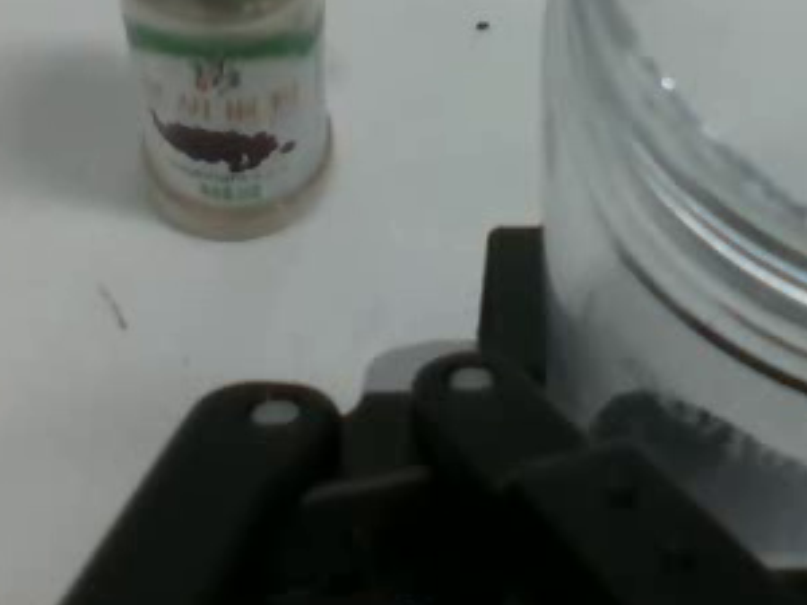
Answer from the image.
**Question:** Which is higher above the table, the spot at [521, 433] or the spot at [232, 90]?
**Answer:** The spot at [521, 433].

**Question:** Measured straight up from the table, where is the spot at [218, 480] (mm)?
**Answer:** 164 millimetres.

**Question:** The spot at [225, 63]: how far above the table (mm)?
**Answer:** 59 millimetres.

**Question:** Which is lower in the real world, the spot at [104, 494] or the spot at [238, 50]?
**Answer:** The spot at [104, 494].

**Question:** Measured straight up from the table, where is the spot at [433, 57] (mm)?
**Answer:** 0 millimetres.

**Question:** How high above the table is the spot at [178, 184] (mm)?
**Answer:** 16 millimetres.

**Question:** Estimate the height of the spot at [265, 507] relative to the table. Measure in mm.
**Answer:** 166 millimetres.

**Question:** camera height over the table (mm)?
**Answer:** 288 millimetres.

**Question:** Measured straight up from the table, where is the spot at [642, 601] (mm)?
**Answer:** 185 millimetres.

